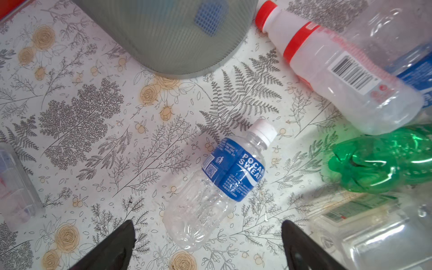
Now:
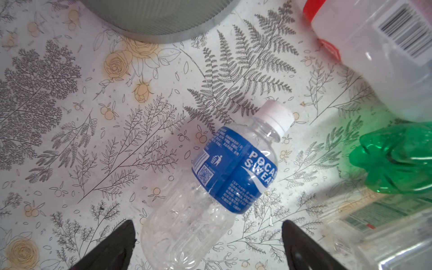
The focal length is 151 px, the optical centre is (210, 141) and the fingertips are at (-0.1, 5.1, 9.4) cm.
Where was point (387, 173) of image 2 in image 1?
[352, 174]
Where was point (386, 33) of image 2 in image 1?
[337, 73]
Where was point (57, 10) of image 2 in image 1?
[111, 59]
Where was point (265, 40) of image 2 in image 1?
[257, 76]
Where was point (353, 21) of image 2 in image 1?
[315, 65]
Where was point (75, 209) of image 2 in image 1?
[110, 202]
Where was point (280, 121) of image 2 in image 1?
[266, 133]
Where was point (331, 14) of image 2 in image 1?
[301, 59]
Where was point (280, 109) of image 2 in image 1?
[265, 124]
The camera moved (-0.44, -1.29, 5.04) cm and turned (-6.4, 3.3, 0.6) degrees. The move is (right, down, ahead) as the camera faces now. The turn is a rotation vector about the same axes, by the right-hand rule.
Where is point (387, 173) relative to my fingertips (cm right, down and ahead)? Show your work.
Same point in image 1: (352, 174)
Lens distortion: small
Corrected for the turn = (352, 174) rotated by (6.4, -3.3, -0.6) degrees = (335, 154)
Disparity in x = 335 − 387 = -52 px
Pixels from centre = 335 − 210 = 125 px
Depth = (focal length × move right − pixels from centre × move ahead) ÷ disparity = (151 × (-0.44) − 125 × 5.04) ÷ (-52) = (-66.44 − 630) ÷ (-52) = -696.44 ÷ (-52) = 13.4 cm
Right of the camera ≈ 15.7 cm
Down from the camera ≈ 2.6 cm
Offset = (right, down, depth) − fingertips = (15.7, 2.6, 13.4) − (-0.1, 5.1, 9.4) = (15.8, -2.5, 4.0) cm
Between the fingers? no
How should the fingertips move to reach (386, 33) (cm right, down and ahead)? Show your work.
Same point in image 1: (337, 73)
Lens distortion: small
Corrected for the turn = (337, 73) rotated by (6.4, -3.3, -0.6) degrees = (329, 54)
Disparity in x = 329 − 386 = -57 px
Pixels from centre = 329 − 210 = 119 px
Depth = (focal length × move right − pixels from centre × move ahead) ÷ disparity = (151 × (-0.44) − 119 × 5.04) ÷ (-57) = (-66.44 − 599.76) ÷ (-57) = -666.2 ÷ (-57) = 11.7 cm
Right of the camera ≈ 13.6 cm
Down from the camera ≈ -7.9 cm
Offset = (right, down, depth) − fingertips = (13.6, -7.9, 11.7) − (-0.1, 5.1, 9.4) = (13.7, -13.0, 2.3) cm
Between the fingers? no
